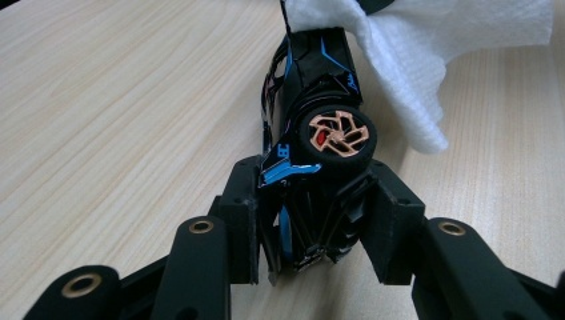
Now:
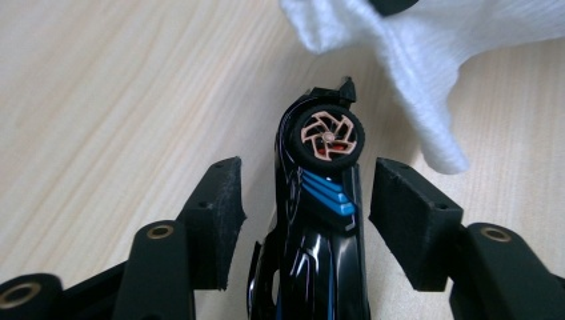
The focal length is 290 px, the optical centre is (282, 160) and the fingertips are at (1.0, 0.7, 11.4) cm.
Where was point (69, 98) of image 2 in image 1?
[101, 78]
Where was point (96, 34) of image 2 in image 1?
[134, 37]
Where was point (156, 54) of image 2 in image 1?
[181, 50]
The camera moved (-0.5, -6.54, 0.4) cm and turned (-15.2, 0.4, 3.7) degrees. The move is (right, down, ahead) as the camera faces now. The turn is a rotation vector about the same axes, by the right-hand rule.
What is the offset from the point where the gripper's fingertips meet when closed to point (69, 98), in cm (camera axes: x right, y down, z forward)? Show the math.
In image 1: (101, 78)
Lens distortion: small
Corrected for the turn = (101, 78) rotated by (15.2, -0.4, -3.7) degrees = (69, -1)
Parallax in y = -1 - 98 = -99 px
Pixels from centre = -1 - 160 = -161 px
Depth = (focal length * move down - pixels from centre * move ahead) / parallax = (290 * (-6.54) - (-161) * 0.4) / (-99) = (-1896.6 - (-64.4)) / (-99) = -1832.2 / (-99) = 18.5 cm
Right of the camera = (x - centre x) * depth / focal length = (69 - 282) * 18.5 / 290 = -13.6 cm
Down from the camera = (y - centre y) * depth / focal length = (98 - 160) * 18.5 / 290 = -4.0 cm
From the fingertips = (right, down, depth) - fingertips = (-13.6, -4.0, 18.5) - (1.0, 0.7, 11.4) = (-14.6, -4.7, 7.1) cm
Between the fingers? no
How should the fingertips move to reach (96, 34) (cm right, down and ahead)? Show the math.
In image 1: (134, 37)
Lens distortion: small
Corrected for the turn = (134, 37) rotated by (15.2, -0.4, -3.7) degrees = (95, -56)
Parallax in y = -56 - 34 = -90 px
Pixels from centre = -56 - 160 = -216 px
Depth = (focal length * move down - pixels from centre * move ahead) / parallax = (290 * (-6.54) - (-216) * 0.4) / (-90) = (-1896.6 - (-86.4)) / (-90) = -1810.2 / (-90) = 20.1 cm
Right of the camera = (x - centre x) * depth / focal length = (96 - 282) * 20.1 / 290 = -12.9 cm
Down from the camera = (y - centre y) * depth / focal length = (34 - 160) * 20.1 / 290 = -8.7 cm
From the fingertips = (right, down, depth) - fingertips = (-12.9, -8.7, 20.1) - (1.0, 0.7, 11.4) = (-13.9, -9.4, 8.7) cm
Between the fingers? no
